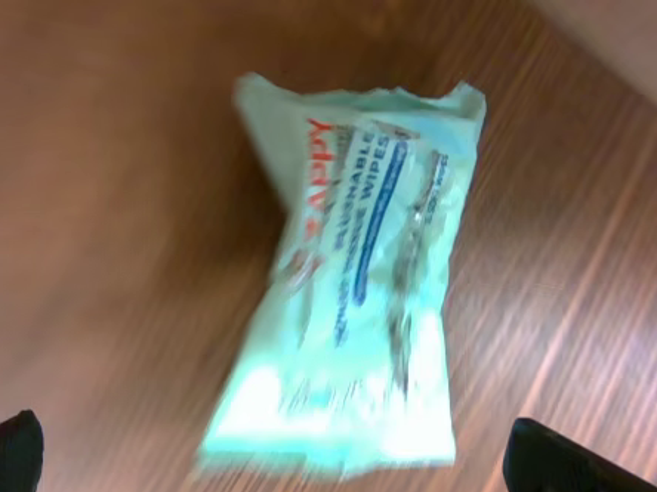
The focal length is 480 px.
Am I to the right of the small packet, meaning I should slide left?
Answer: No.
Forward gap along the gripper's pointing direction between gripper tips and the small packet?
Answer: 3.8 cm.
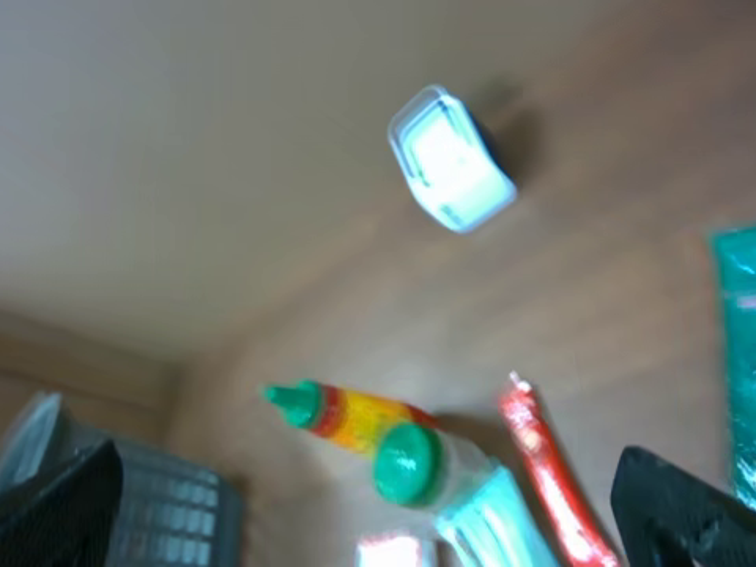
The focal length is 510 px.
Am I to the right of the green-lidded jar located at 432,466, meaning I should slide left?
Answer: No.
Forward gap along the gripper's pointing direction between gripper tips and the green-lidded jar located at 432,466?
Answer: 22.3 cm.
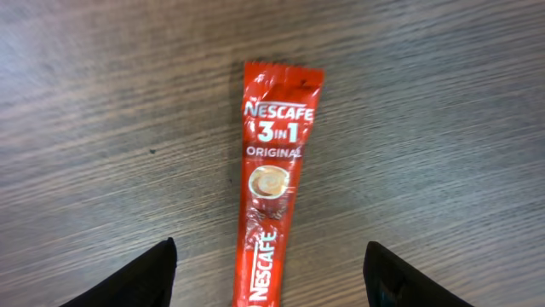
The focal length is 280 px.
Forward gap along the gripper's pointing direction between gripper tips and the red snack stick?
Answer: 4.6 cm.
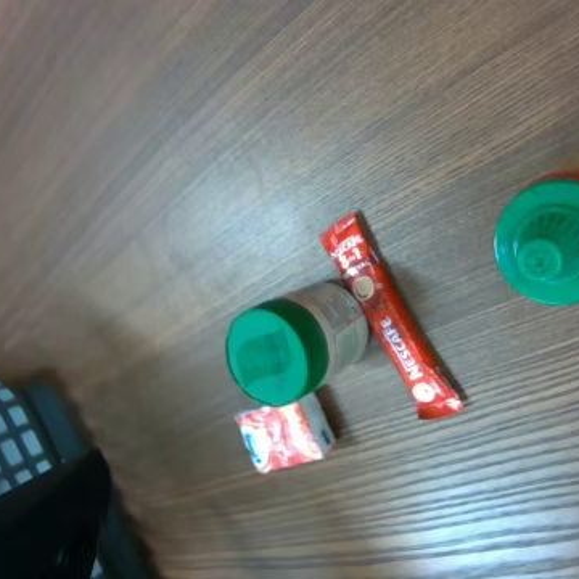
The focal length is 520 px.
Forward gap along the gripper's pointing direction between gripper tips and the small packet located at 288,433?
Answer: 25.1 cm.
